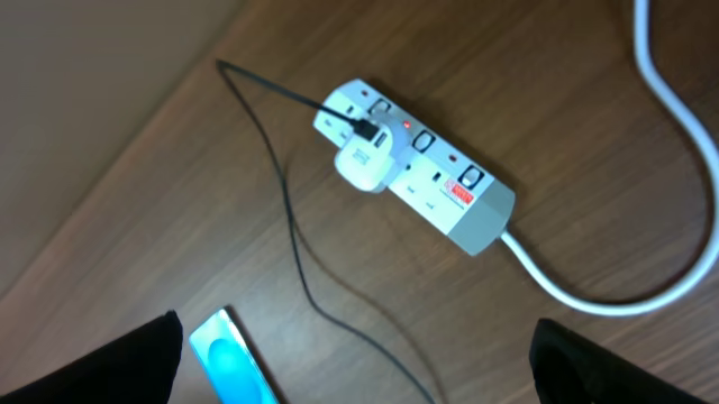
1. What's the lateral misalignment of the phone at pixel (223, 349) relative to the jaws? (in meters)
Maybe 0.156 m to the left.
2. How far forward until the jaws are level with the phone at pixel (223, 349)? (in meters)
Estimated 0.239 m.
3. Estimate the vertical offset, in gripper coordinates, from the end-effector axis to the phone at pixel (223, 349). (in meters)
It's 0.262 m down.
